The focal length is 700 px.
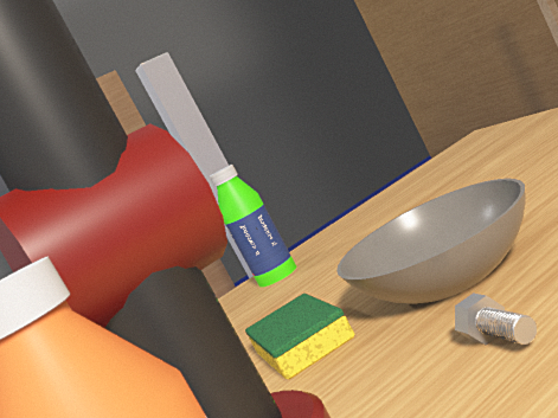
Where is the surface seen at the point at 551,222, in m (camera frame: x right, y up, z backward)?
(0.211, -0.010, -0.531)

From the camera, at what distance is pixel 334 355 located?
1.645ft

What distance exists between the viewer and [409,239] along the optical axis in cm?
58.5

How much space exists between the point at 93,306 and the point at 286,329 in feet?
0.80

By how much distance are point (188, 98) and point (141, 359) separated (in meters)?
1.84

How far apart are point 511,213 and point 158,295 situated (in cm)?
25.5

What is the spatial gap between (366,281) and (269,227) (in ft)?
1.06

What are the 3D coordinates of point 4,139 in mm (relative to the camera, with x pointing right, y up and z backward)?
(-119, 30, -308)

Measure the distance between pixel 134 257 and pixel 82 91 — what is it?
7.9cm

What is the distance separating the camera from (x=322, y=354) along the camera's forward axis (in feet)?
1.66

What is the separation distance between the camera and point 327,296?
0.64 meters

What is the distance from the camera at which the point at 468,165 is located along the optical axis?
0.86m

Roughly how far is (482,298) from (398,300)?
9.7 centimetres

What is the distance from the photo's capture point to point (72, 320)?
0.683 feet

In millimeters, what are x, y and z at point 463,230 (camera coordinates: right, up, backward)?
(152, -18, -567)

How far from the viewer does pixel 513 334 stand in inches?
14.30

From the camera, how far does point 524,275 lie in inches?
18.26

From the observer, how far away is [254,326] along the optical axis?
58.1cm
